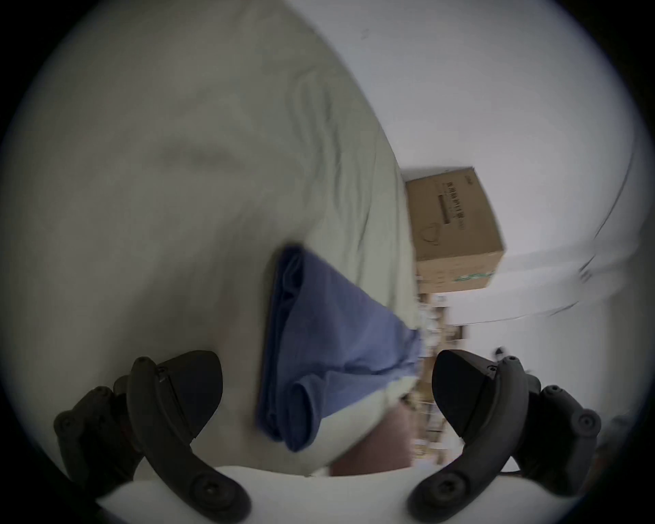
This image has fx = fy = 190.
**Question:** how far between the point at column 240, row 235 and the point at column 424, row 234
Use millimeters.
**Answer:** 1014 mm

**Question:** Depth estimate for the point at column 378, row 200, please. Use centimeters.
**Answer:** 40.4 cm

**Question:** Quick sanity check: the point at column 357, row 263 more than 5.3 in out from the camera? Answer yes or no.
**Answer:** yes

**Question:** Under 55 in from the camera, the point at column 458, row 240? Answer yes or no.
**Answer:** yes

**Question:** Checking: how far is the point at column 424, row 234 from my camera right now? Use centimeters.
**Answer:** 94.3 cm

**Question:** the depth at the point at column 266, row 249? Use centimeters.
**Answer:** 13.2 cm

